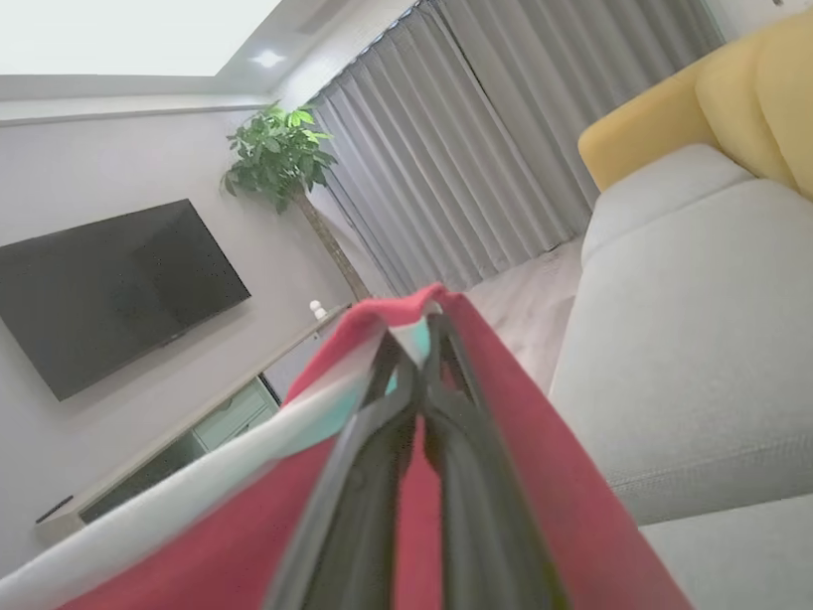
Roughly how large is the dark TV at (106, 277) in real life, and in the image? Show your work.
True size ≈ 117.5 cm
Opposite edges: (10, 330), (203, 224)
Size in the image = sqrt((203 - 10)^2 + (330 - 224)^2) = 220 px
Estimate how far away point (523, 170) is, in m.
3.705
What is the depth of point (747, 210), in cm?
109.4
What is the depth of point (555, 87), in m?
3.435
